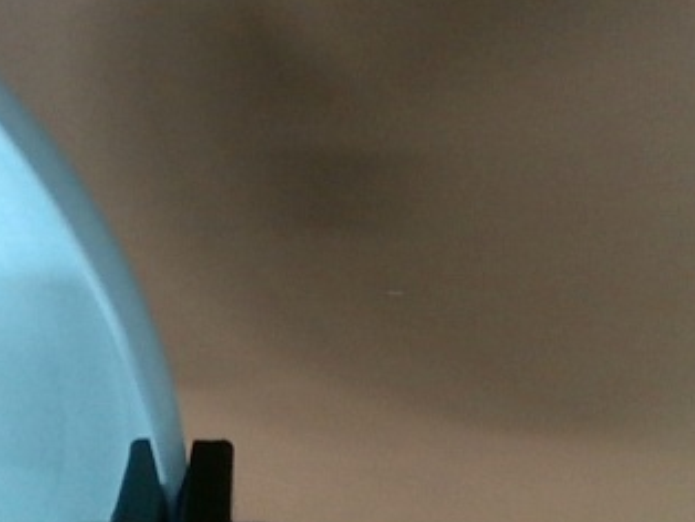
Depth-wise, of the spot at column 315, row 470 and the spot at column 18, row 235, the nearer is the spot at column 18, row 235.
The camera's distance to the spot at column 620, row 16 comes out to 22.2cm.
Seen from the camera, the spot at column 344, row 505 lies at a depth of 37.2cm.
The camera is separated from the spot at column 516, row 295 by 28.5cm.
In camera coordinates, the spot at column 430, row 481 has a depth of 34.7cm.
Relative to the camera, the spot at column 611, row 160 sits at a depth of 24.7cm.
